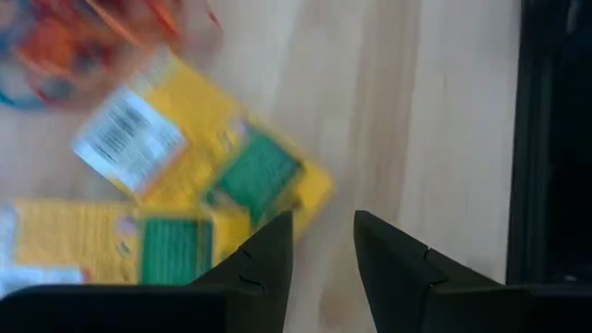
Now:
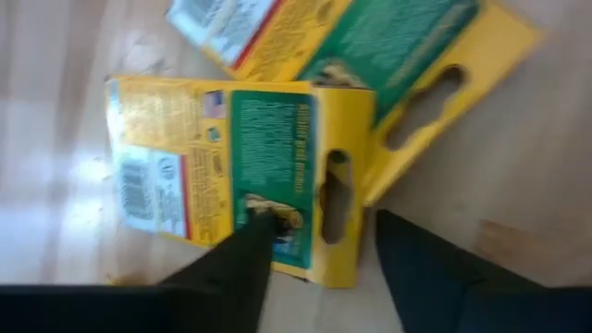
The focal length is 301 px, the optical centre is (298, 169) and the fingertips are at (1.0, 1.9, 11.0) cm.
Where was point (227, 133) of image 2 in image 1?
[137, 246]
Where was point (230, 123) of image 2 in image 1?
[141, 239]
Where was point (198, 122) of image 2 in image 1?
[108, 239]
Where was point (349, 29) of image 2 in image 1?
[230, 174]
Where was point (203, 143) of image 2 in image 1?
[113, 255]
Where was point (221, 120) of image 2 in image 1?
[132, 237]
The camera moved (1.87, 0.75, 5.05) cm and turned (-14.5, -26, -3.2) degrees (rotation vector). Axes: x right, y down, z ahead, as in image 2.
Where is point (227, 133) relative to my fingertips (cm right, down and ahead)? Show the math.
Match in image 1: (137, 246)
Lens distortion: small
With the camera's turn undone = (137, 246) rotated by (14.5, 26, 3.2) degrees = (288, 159)
Shift in x = 288 - 227 = 61 px
Pixels from centre = 288 - 298 = -10 px
Depth = (focal length * move right - pixels from centre * move ahead) / shift = (301 * 1.87 - (-10) * 5.05) / 61 = (562.87 - (-50.5)) / 61 = 613.37 / 61 = 10.1 cm
Right of the camera = (x - centre x) * depth / focal length = (227 - 298) * 10.1 / 301 = -2.4 cm
Down from the camera = (y - centre y) * depth / focal length = (133 - 169) * 10.1 / 301 = -1.2 cm
Offset = (right, down, depth) - fingertips = (-2.4, -1.2, 10.1) - (1.0, 1.9, 11.0) = (-3.4, -3.1, -0.9) cm
Between the fingers? no
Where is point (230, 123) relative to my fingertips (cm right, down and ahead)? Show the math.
Match in image 1: (141, 239)
Lens distortion: small
With the camera's turn undone = (141, 239) rotated by (14.5, 26, 3.2) degrees = (291, 153)
Shift in x = 291 - 230 = 61 px
Pixels from centre = 291 - 298 = -7 px
Depth = (focal length * move right - pixels from centre * move ahead) / shift = (301 * 1.87 - (-7) * 5.05) / 61 = (562.87 - (-35.35)) / 61 = 598.22 / 61 = 9.8 cm
Right of the camera = (x - centre x) * depth / focal length = (230 - 298) * 9.8 / 301 = -2.2 cm
Down from the camera = (y - centre y) * depth / focal length = (123 - 169) * 9.8 / 301 = -1.5 cm
Offset = (right, down, depth) - fingertips = (-2.2, -1.5, 9.8) - (1.0, 1.9, 11.0) = (-3.2, -3.4, -1.2) cm
Between the fingers? no
